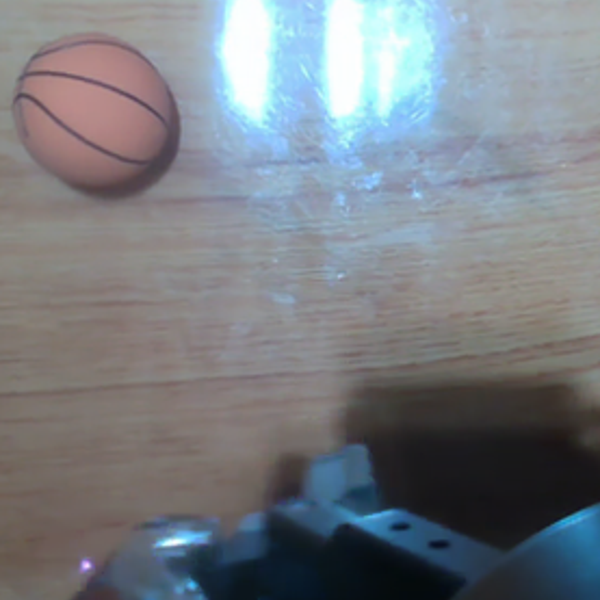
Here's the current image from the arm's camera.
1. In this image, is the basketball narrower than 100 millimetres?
Yes
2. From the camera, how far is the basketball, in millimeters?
371
